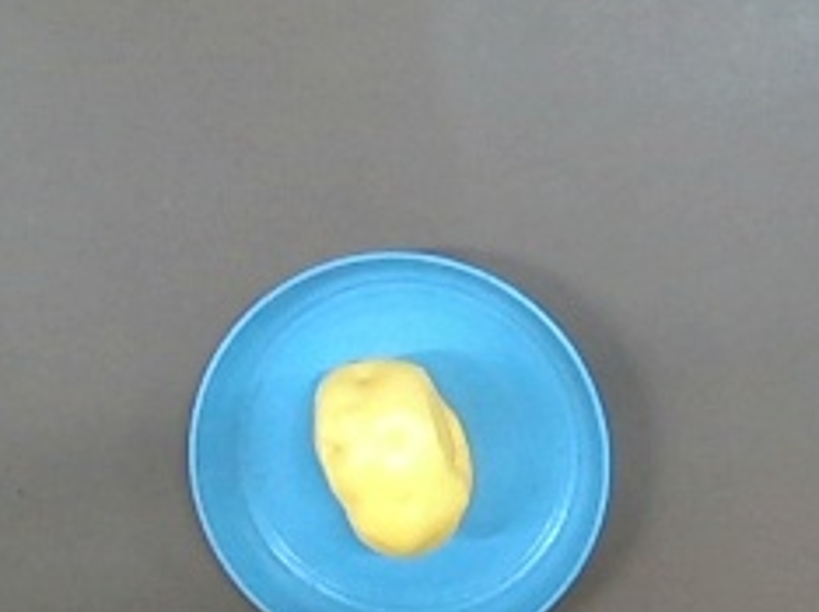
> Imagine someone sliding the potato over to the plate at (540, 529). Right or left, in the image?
right
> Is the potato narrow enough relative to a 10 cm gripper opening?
Yes
